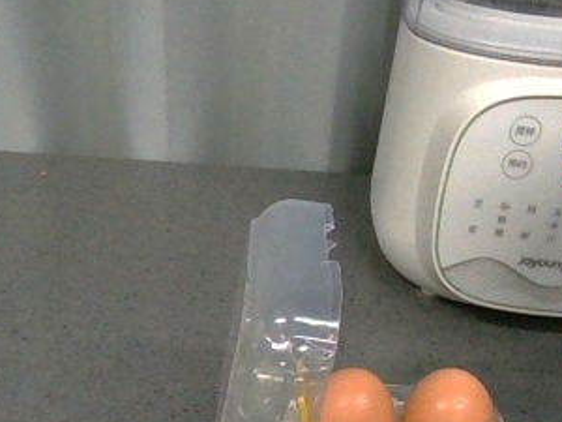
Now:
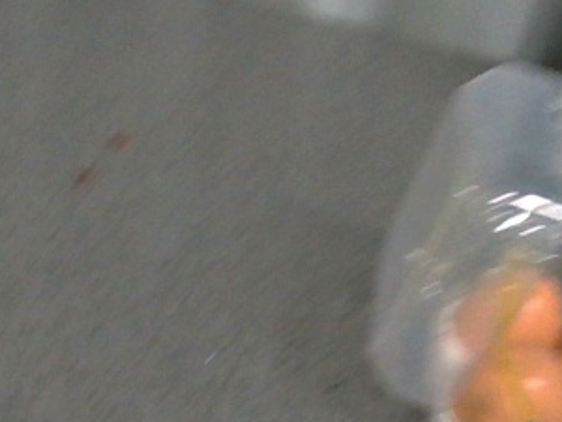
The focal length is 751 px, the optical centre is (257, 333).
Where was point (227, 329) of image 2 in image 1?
out of view
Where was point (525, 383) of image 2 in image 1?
out of view
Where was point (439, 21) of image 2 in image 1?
[253, 148]
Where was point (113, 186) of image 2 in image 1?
out of view
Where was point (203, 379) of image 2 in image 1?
out of view
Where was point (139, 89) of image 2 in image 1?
out of view
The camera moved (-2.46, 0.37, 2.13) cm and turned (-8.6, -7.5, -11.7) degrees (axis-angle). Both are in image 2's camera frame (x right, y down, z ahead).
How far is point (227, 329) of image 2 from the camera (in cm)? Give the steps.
Match in image 1: out of view, so can't triangulate
Depth ≈ 33.9 cm
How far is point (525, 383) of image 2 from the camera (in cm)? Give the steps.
Match in image 1: out of view, so can't triangulate
Depth ≈ 25.6 cm
